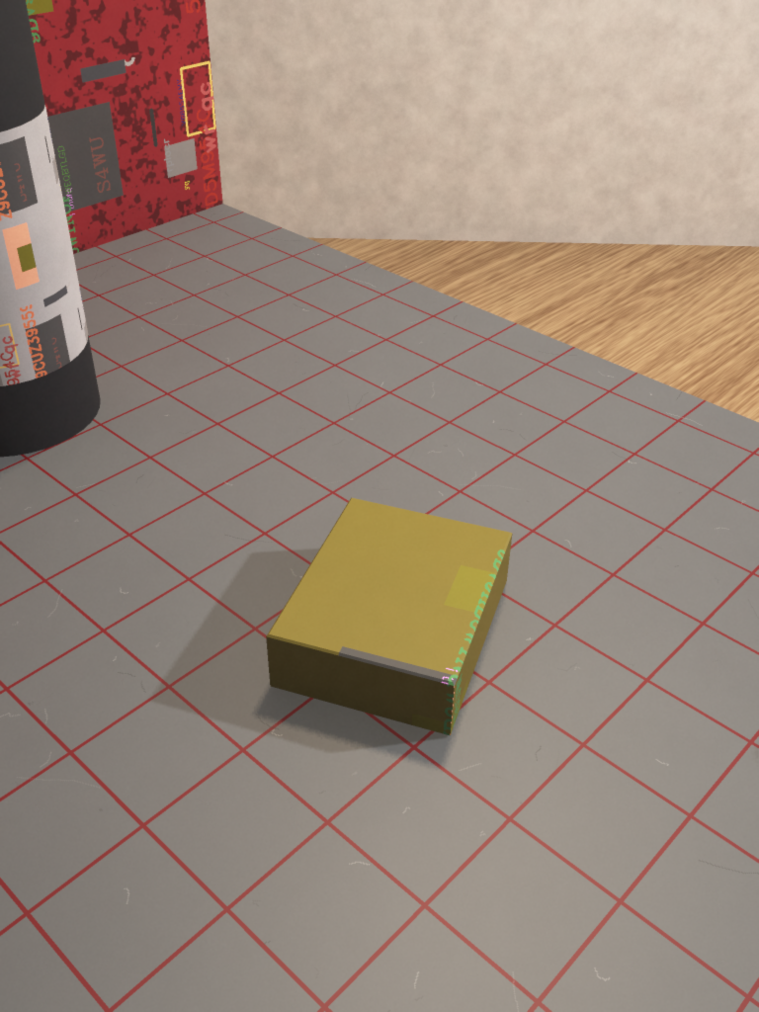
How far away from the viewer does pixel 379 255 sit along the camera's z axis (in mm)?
2737

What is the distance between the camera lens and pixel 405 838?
0.33 m

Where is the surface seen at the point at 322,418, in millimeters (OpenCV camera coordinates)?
(-30, -47, 531)

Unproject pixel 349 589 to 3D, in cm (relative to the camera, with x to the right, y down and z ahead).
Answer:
(-1.2, 3.2, 38.3)

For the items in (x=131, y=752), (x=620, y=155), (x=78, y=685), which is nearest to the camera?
(x=131, y=752)

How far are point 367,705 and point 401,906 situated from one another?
7.8cm

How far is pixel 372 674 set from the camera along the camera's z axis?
0.36 meters

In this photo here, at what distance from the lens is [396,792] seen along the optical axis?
0.34 metres

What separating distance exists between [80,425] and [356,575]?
8.11 inches

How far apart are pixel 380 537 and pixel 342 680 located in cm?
6.9

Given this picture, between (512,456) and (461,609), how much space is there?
15.0 centimetres

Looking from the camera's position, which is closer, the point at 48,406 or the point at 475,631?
the point at 475,631

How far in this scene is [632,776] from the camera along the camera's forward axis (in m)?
0.35

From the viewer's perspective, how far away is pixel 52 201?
45.8cm

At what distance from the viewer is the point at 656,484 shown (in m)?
0.49

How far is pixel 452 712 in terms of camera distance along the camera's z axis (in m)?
0.35

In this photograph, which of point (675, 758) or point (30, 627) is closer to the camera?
point (675, 758)
